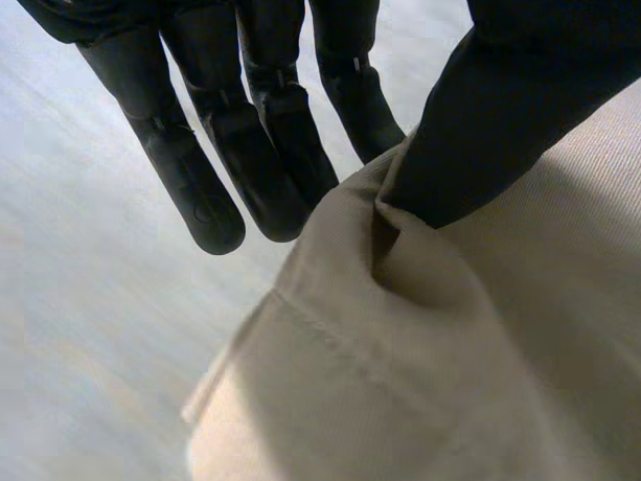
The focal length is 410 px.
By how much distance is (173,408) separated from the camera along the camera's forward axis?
479mm

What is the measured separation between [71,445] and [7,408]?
0.272 feet

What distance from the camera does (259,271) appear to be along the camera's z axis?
1.766 feet

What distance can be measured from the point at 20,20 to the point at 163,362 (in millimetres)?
537

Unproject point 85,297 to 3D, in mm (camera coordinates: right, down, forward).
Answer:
(-287, 70, 501)

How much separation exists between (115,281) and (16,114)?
0.275 metres

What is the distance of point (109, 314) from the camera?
0.499 metres

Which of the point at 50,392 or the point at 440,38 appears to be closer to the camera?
the point at 50,392

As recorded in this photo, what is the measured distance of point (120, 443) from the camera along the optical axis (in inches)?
18.18

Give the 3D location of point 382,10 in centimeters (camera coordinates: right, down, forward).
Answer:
(10.4, -39.0, 69.2)

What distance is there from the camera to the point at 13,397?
461 mm

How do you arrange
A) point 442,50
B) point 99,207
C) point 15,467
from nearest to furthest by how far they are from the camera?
point 15,467
point 99,207
point 442,50

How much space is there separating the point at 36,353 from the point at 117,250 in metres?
0.147

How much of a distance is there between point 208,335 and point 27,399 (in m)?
0.207

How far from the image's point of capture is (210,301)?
519mm

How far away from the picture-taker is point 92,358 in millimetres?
483

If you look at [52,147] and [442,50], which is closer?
[52,147]

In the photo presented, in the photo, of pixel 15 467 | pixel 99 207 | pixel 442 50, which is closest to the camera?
pixel 15 467

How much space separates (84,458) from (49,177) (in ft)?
1.142

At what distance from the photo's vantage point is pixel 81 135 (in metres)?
0.560

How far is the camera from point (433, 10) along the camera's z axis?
708 mm

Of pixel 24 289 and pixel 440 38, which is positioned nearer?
pixel 24 289

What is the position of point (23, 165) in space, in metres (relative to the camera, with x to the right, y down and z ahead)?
(-0.388, -0.098, 0.537)
